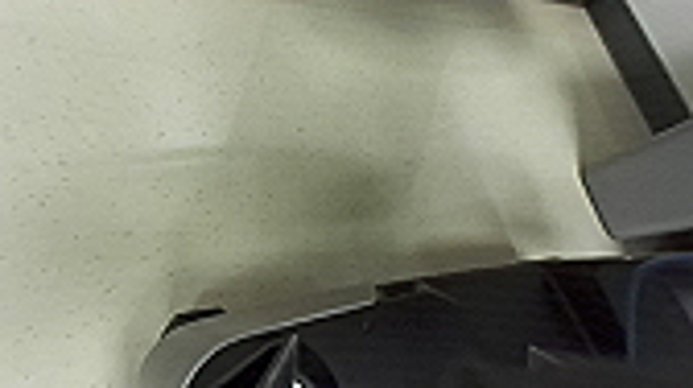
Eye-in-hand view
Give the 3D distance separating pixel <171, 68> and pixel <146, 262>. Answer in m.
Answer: 0.308 meters.
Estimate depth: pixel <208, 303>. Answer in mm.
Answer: 495 millimeters.
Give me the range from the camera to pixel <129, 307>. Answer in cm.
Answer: 46.1 centimeters.
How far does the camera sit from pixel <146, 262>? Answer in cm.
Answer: 48.4 centimeters.
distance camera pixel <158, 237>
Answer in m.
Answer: 0.501 meters.
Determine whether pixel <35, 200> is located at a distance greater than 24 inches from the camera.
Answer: Nope.
